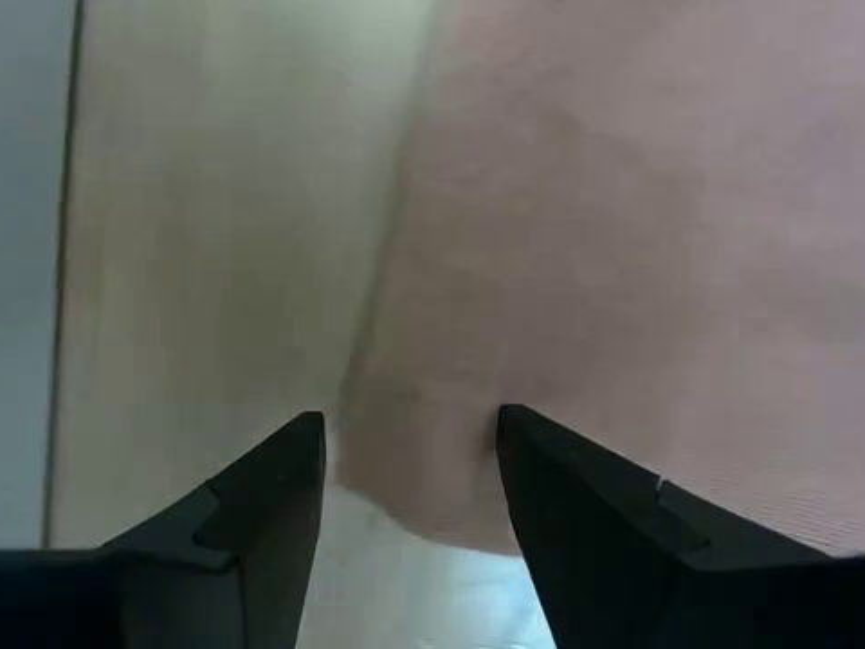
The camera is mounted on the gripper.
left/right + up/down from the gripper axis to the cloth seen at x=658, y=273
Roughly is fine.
Right: 5 cm and up: 3 cm.

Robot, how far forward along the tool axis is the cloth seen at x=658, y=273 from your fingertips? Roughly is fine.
2 cm.

